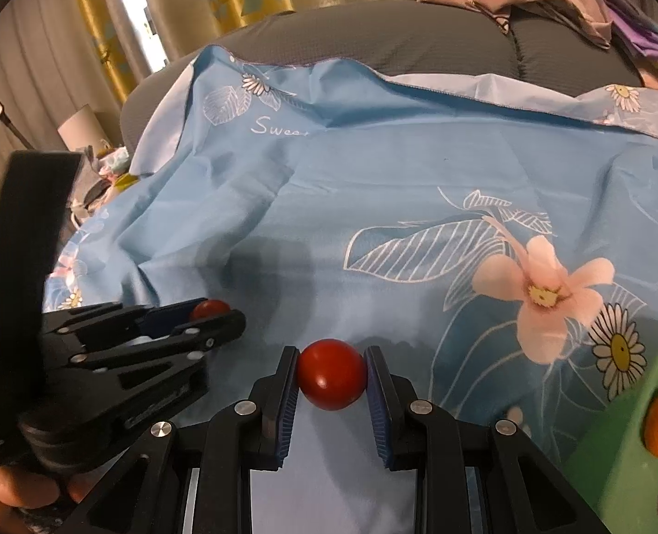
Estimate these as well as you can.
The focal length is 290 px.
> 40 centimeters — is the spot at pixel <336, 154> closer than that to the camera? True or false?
true
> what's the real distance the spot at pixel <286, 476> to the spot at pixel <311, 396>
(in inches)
2.5 inches
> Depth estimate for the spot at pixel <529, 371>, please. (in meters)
0.092 meters
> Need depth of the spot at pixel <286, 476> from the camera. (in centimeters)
11.8 centimeters
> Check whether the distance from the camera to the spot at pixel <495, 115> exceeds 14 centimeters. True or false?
true
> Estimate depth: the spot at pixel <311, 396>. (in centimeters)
10.1 centimeters
